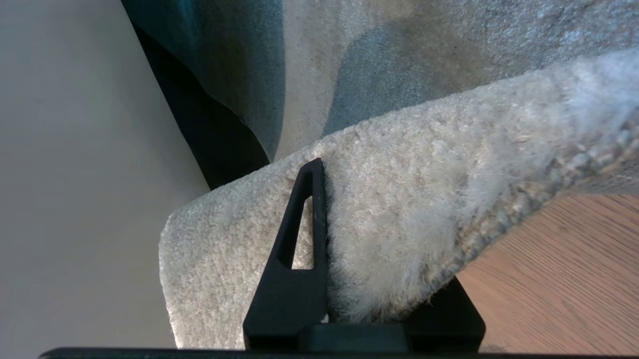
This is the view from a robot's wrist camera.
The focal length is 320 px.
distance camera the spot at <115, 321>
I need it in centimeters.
34.6 centimeters
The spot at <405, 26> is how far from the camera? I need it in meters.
0.239 meters
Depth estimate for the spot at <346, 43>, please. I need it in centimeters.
29.0 centimeters
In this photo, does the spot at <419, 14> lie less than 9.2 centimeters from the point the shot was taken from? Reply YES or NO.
NO
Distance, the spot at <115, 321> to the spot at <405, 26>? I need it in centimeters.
40.8 centimeters
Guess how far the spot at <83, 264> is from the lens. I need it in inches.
11.1 inches
